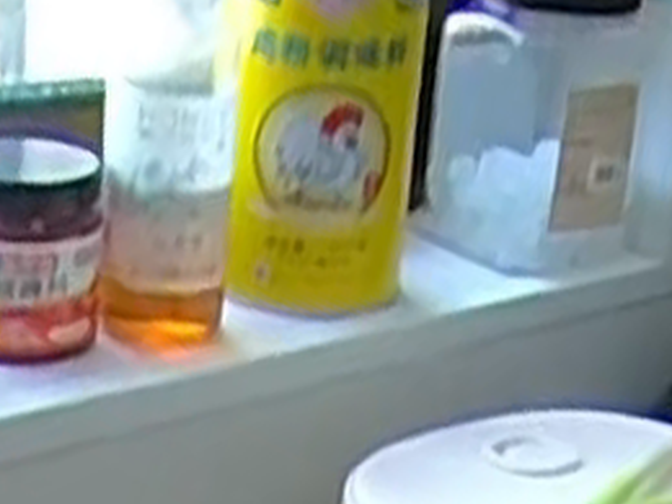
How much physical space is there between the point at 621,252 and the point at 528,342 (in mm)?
92

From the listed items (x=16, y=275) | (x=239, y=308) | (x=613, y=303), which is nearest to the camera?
(x=16, y=275)

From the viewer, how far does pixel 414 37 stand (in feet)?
2.650

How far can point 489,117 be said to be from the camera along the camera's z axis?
3.200ft

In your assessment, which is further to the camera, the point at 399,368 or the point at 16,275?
the point at 399,368

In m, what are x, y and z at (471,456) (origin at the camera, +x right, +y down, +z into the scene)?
(0.059, 0.089, 0.723)

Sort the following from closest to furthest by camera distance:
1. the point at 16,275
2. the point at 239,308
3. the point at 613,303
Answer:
the point at 16,275 → the point at 239,308 → the point at 613,303

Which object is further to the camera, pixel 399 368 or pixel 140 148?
pixel 399 368

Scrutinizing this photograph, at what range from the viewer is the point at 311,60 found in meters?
0.799

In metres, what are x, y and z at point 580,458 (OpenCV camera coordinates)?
(0.107, 0.091, 0.728)

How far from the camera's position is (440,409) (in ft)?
2.742

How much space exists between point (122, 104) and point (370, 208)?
0.473 feet

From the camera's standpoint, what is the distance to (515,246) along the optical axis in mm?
911

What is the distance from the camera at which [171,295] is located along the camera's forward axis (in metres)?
0.760

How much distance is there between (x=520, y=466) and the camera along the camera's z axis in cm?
71.4

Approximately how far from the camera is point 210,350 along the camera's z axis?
762 mm

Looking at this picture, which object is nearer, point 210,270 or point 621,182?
point 210,270

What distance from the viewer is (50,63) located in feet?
3.562

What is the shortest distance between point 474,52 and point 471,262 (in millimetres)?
124

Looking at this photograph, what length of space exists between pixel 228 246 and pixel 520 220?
21.0cm

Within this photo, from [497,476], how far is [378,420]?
0.108 metres

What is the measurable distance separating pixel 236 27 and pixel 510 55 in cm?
21.1

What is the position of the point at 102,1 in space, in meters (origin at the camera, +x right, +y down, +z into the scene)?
(-0.146, -0.156, 1.049)
